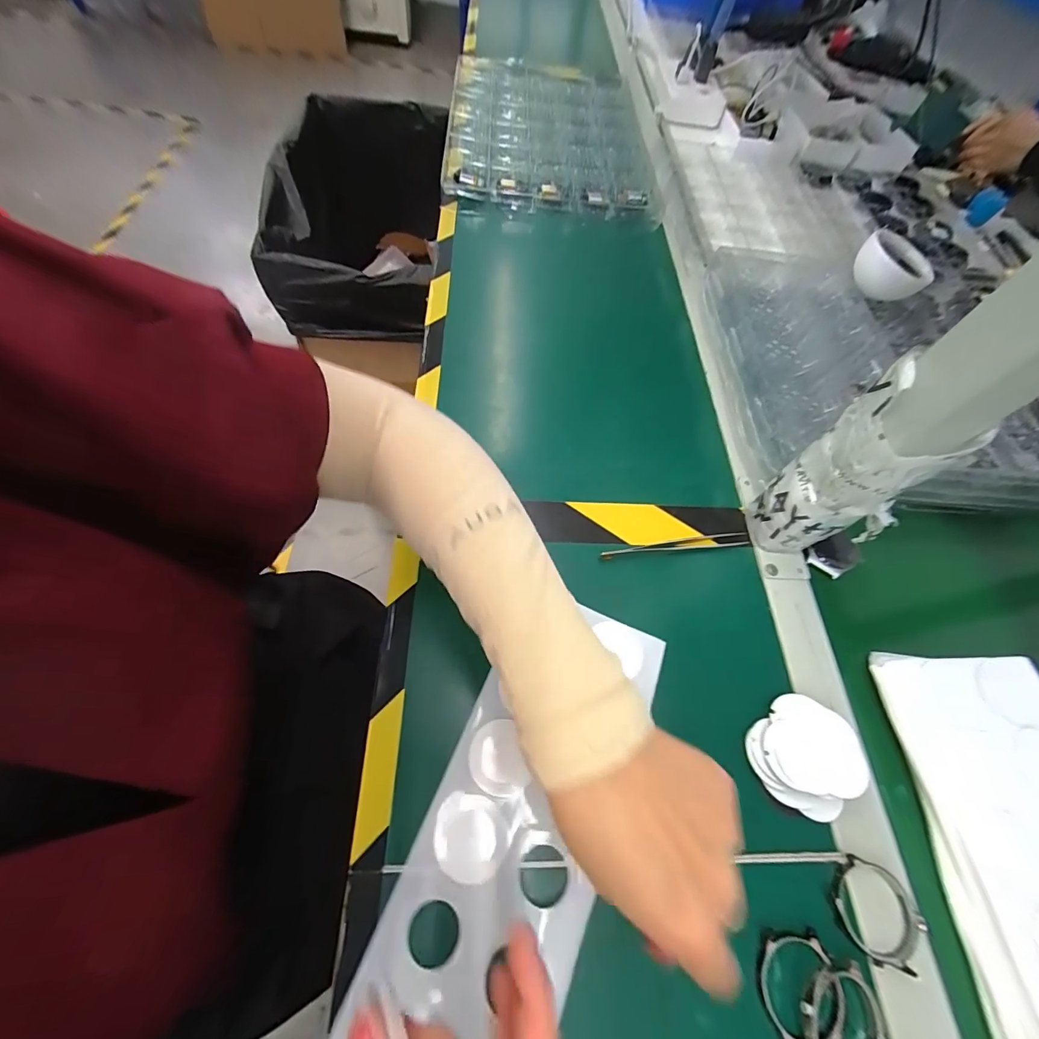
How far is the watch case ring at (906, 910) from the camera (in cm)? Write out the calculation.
Endpoints: (843, 860), (917, 976)
Physical span ≈ 8.1 cm
Span in the image = sqrt((917 - 843)^2 + (976 - 860)^2) = 138 px
Focal length ≈ 440 px
Depth = focal length * physical span / span in the image = 440 * 8.1 / 138 = 25.8 cm
